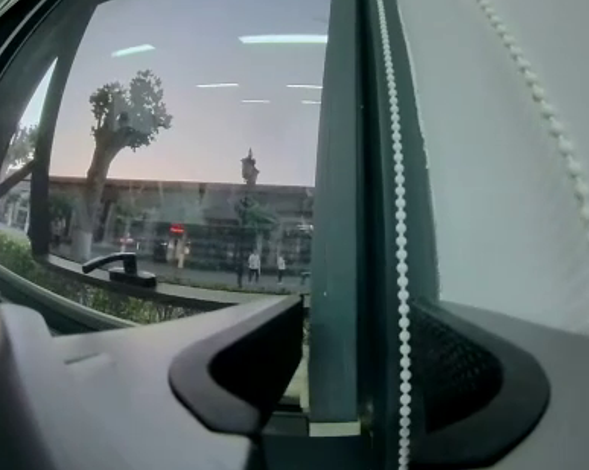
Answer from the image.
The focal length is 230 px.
the spot at x=396, y=23 depth from viewpoint (metres) = 0.139
the spot at x=343, y=38 depth from viewpoint (metres) = 0.171
the spot at x=394, y=79 depth from viewpoint (metres) = 0.131
the spot at x=425, y=347 depth from viewpoint (metres) = 0.077
the spot at x=423, y=268 depth from viewpoint (metres) = 0.112
the spot at x=419, y=140 depth from viewpoint (metres) = 0.123
the spot at x=334, y=50 z distance from camera (metres) = 0.170
d(the spot at x=394, y=79, the spot at x=419, y=140) (metres) = 0.055
